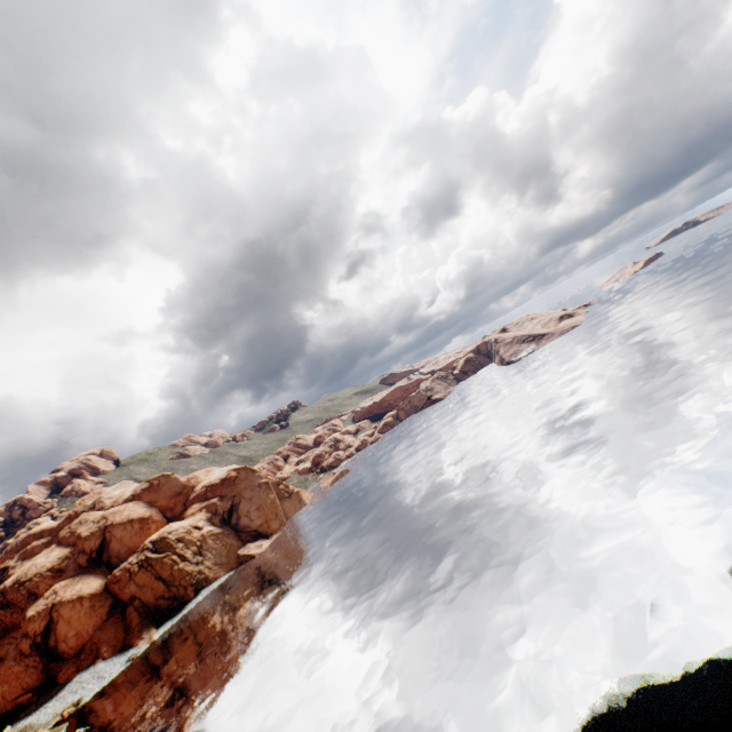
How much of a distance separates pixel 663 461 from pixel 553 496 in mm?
10828

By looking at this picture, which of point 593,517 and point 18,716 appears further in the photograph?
point 18,716

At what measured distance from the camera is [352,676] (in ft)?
104

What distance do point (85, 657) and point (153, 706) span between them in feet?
120

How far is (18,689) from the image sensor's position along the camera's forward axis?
69.5 m

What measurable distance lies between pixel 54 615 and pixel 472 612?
293ft

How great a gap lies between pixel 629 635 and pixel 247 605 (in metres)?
55.9

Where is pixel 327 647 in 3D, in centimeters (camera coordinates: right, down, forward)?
(-393, 2891, 3753)

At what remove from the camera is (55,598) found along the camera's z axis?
7562 cm

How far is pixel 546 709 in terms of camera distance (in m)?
21.0

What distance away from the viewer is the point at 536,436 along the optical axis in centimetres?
5772

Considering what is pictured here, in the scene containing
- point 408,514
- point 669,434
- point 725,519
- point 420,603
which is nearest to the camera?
point 725,519

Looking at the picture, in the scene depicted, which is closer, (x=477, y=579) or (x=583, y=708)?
(x=583, y=708)

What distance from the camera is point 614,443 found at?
43219mm

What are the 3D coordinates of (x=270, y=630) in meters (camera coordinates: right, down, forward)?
(-12.40, 34.39, 47.53)

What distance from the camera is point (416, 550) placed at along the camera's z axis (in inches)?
1795

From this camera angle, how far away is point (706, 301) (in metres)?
73.1

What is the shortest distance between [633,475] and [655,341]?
4474cm

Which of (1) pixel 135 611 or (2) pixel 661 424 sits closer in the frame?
(2) pixel 661 424

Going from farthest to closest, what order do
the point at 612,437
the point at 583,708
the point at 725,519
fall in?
the point at 612,437 → the point at 725,519 → the point at 583,708

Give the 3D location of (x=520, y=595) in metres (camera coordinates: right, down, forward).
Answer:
(12.62, 18.68, 29.81)

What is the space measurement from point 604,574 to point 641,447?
725 inches

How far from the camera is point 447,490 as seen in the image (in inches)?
2275
